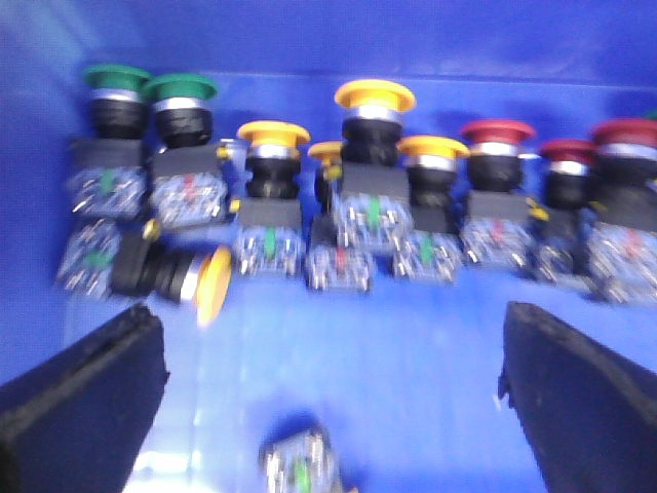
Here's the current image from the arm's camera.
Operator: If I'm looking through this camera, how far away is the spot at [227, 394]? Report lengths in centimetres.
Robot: In this image, the depth of the spot at [227, 394] is roughly 26.5 cm.
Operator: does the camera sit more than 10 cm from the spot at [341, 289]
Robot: Yes
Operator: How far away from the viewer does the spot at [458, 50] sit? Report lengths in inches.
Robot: The spot at [458, 50] is at a depth of 9.9 in.
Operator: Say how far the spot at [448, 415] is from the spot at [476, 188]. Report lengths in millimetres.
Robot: In the real scene, the spot at [448, 415] and the spot at [476, 188] are separated by 120 mm, point to point.
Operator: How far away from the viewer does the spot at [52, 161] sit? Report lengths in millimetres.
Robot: The distance between the lens and the spot at [52, 161] is 234 mm.
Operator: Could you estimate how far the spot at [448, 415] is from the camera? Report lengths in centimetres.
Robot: The spot at [448, 415] appears at a camera distance of 26.5 cm.
